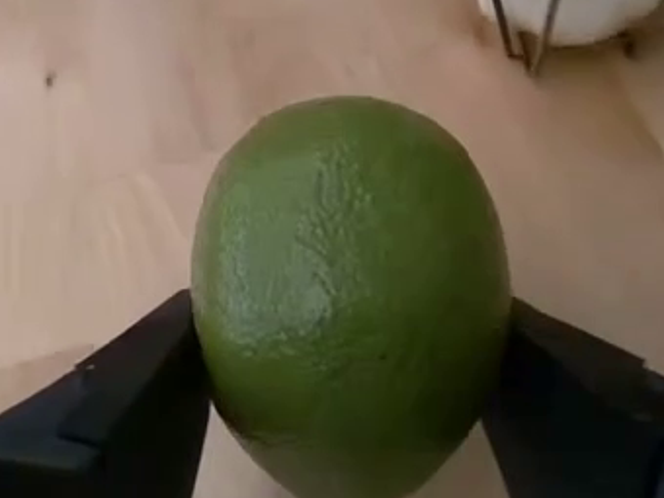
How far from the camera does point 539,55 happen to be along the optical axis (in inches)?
6.44

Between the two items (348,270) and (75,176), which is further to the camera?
(75,176)

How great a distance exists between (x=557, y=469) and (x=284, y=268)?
4.1cm

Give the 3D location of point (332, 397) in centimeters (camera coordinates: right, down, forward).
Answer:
(0.0, 1.8, 7.8)

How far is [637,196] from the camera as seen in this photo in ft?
0.490

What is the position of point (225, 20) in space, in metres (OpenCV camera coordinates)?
(-0.035, -0.074, 0.198)

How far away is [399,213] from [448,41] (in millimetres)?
117

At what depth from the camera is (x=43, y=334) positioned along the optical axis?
0.156 meters

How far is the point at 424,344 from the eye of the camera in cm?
7.8

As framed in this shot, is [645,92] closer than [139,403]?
No

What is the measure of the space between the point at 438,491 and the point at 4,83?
7.16 inches

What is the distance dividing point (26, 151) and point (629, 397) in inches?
6.94

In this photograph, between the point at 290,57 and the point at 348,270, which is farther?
the point at 290,57

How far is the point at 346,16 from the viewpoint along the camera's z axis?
0.626ft

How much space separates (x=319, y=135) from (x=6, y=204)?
5.17 inches

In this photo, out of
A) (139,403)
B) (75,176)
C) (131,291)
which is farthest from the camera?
(75,176)

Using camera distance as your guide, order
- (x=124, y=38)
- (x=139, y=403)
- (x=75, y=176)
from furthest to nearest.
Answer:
(x=124, y=38)
(x=75, y=176)
(x=139, y=403)

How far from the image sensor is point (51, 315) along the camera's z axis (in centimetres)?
15.8

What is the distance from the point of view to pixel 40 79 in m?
0.200

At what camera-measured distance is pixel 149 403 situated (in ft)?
0.230

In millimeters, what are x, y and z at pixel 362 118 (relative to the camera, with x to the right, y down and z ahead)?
(4, -18, 86)

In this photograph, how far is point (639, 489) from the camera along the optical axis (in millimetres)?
64
